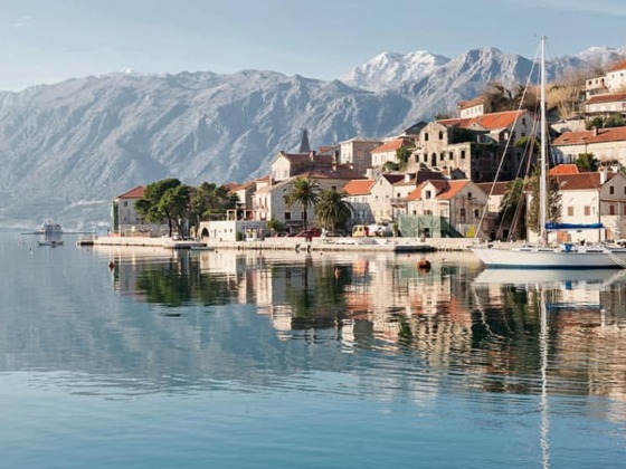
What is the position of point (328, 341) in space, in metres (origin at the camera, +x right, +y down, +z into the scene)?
(0.53, 3.73, 31.43)

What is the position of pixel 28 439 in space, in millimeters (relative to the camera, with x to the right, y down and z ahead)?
(-6090, 4392, 19335)

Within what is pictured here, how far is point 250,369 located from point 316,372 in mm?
2174

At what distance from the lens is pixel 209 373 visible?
85.6ft

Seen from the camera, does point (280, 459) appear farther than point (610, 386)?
No

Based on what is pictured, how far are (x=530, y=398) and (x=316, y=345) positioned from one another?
10.4 meters

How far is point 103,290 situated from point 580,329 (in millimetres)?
33565

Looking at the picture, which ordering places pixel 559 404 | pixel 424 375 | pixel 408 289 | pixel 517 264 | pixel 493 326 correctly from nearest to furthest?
1. pixel 559 404
2. pixel 424 375
3. pixel 493 326
4. pixel 408 289
5. pixel 517 264

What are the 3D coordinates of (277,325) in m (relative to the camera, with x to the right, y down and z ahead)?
(-1.43, 3.71, 36.67)

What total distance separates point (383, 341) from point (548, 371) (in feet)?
24.1

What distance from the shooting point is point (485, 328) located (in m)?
34.2

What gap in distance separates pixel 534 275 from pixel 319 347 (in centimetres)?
3543

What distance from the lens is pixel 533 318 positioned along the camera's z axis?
37.3m

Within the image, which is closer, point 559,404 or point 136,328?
point 559,404

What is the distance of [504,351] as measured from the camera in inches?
1130

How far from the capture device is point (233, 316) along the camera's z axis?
4026 centimetres

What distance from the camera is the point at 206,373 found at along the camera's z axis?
85.7 ft

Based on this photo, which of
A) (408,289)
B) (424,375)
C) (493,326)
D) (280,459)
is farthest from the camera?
(408,289)

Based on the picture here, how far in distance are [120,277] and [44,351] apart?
39201 mm

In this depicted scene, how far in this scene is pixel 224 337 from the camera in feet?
109

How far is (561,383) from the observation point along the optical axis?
23.1m

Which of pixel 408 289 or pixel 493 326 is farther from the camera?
pixel 408 289

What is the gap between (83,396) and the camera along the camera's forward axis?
2326cm
